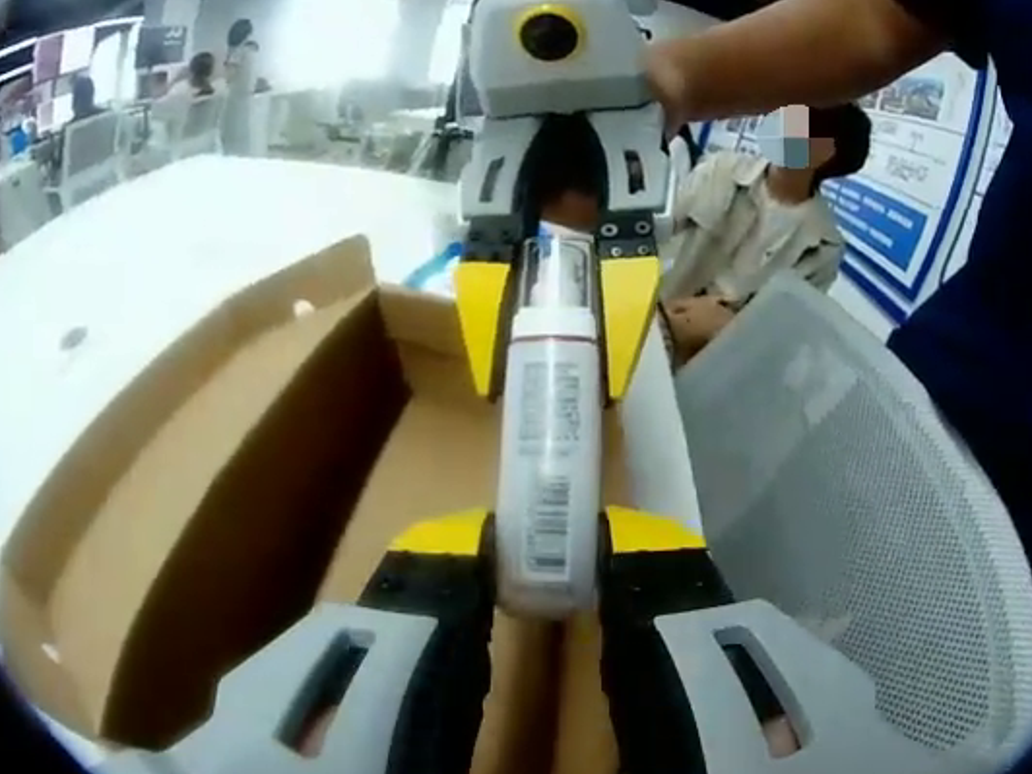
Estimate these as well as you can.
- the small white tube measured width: 28 mm.
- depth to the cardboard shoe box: 121 mm.
